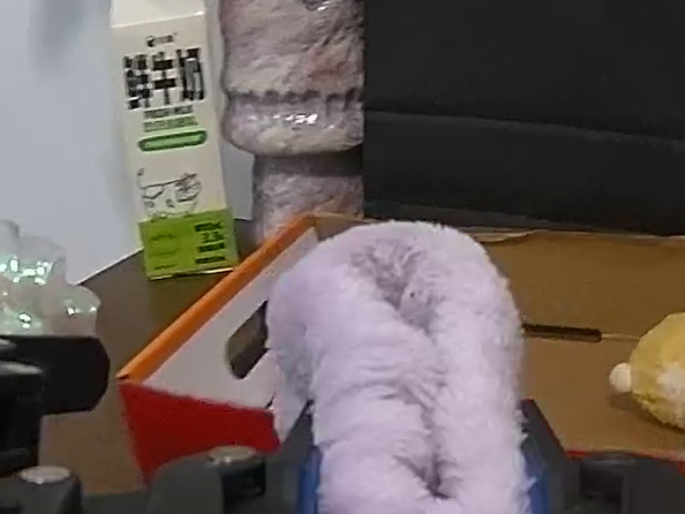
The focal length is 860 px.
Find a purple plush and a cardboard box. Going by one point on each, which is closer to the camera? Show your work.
Purple plush: at (397, 330), depth ≈ 13.0 cm
Cardboard box: at (589, 293), depth ≈ 51.5 cm
Depths: 13.0 < 51.5
Closer to the camera: purple plush
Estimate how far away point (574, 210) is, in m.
0.54
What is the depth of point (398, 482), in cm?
10.6
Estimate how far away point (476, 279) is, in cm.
14.5
